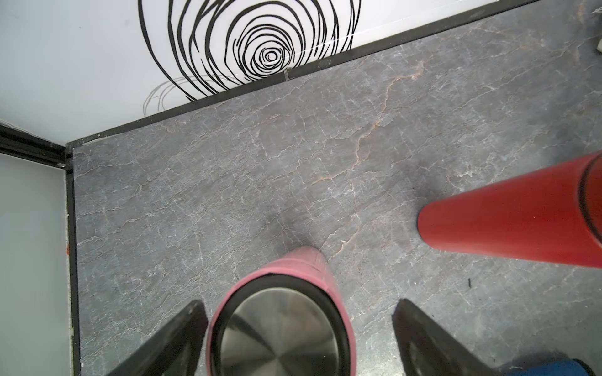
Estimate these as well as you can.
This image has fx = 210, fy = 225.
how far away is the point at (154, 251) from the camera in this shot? ~32.4 cm
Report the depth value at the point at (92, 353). ~30.5 cm
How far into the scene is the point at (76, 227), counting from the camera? ~34.2 cm
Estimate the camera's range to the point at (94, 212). ~34.5 cm
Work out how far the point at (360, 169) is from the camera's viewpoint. ~32.1 cm
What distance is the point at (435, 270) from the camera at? ~28.7 cm
